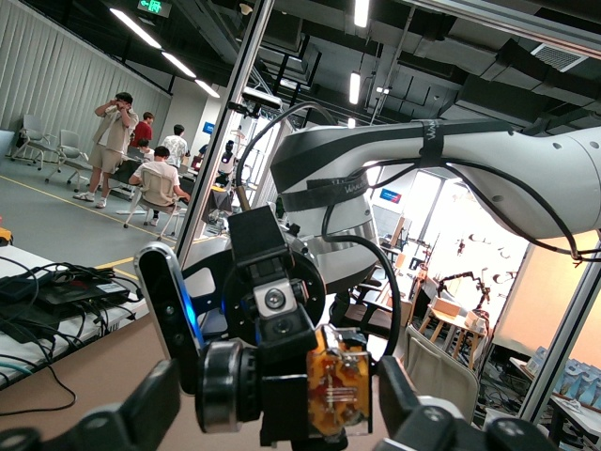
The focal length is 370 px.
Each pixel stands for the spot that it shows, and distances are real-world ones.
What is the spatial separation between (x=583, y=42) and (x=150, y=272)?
1.270 m

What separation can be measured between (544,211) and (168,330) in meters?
0.367

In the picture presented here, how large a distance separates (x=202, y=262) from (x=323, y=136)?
0.187 metres

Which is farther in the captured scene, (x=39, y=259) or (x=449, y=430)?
(x=39, y=259)

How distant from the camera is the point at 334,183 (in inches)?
14.57

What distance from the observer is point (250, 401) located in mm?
141

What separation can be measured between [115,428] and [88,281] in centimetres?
115.0

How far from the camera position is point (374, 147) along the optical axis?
37.3 cm

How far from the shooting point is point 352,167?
0.375m

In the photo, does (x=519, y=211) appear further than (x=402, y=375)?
Yes

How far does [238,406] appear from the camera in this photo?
0.459 ft

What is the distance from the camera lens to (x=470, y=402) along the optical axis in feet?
4.432

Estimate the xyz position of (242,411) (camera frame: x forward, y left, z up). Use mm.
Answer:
(141, 24, -71)

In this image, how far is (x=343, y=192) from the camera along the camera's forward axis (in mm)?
372

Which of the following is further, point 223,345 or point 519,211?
point 519,211

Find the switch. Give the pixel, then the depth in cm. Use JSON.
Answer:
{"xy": [338, 393], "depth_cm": 14.3}

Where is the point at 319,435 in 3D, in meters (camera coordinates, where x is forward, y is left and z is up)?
(0.143, -0.006, -0.081)

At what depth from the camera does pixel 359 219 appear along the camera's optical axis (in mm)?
383
